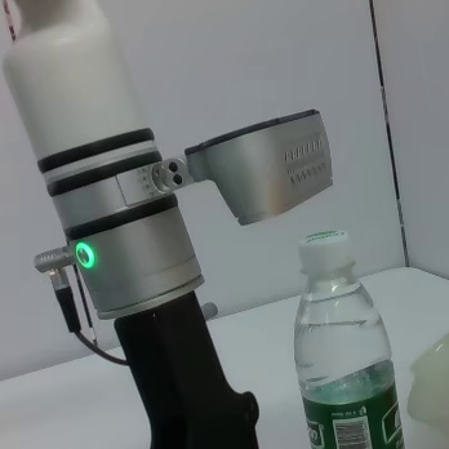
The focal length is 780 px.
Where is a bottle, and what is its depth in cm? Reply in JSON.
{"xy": [341, 339], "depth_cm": 46.5}
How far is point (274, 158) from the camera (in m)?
0.381
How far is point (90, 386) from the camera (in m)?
0.794
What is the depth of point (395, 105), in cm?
93.9
